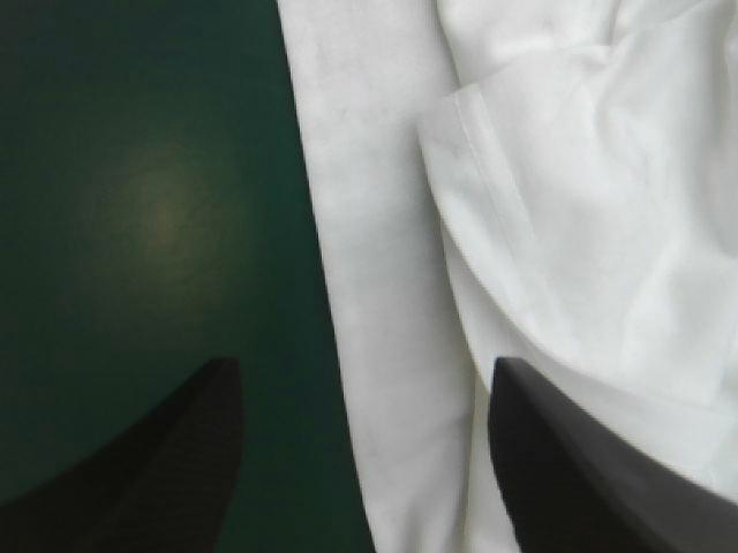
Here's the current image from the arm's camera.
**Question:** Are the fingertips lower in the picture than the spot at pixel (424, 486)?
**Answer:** no

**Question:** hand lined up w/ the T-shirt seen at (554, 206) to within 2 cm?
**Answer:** no

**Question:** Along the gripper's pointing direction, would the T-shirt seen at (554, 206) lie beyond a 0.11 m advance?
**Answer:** no

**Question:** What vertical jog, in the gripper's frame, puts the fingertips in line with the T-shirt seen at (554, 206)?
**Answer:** 2.7 cm up

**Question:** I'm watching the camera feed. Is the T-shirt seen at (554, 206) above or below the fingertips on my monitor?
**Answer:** above

